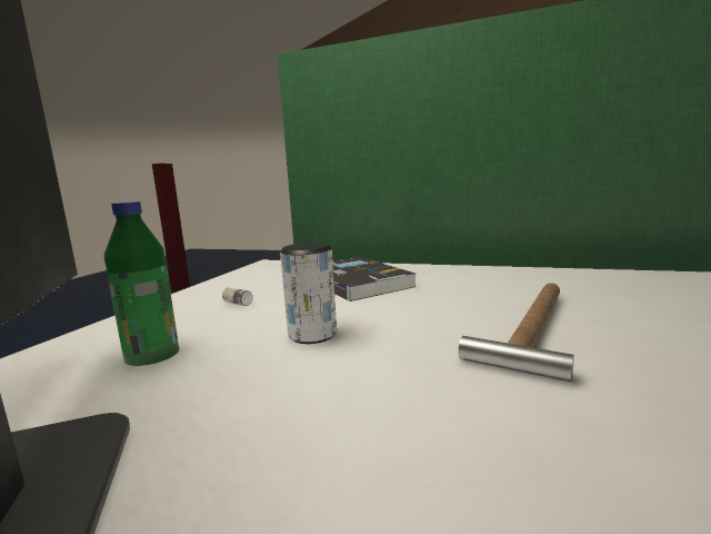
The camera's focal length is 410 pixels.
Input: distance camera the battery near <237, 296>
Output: 68.6 centimetres.
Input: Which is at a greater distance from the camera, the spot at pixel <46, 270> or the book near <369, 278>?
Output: The book near <369, 278>.
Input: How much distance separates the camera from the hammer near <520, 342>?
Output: 43.4 centimetres.
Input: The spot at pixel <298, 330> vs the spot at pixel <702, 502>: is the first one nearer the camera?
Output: No.
